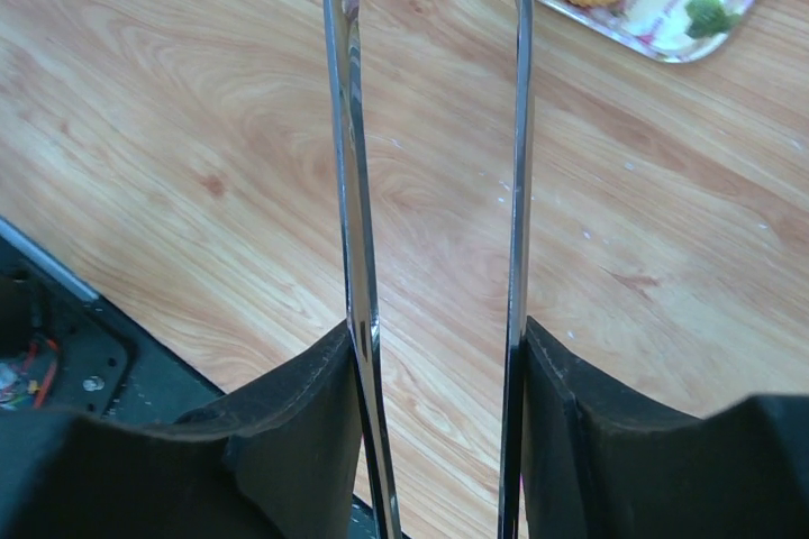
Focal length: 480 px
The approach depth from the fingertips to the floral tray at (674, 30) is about 156mm.
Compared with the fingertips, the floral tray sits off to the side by 119mm to the right.
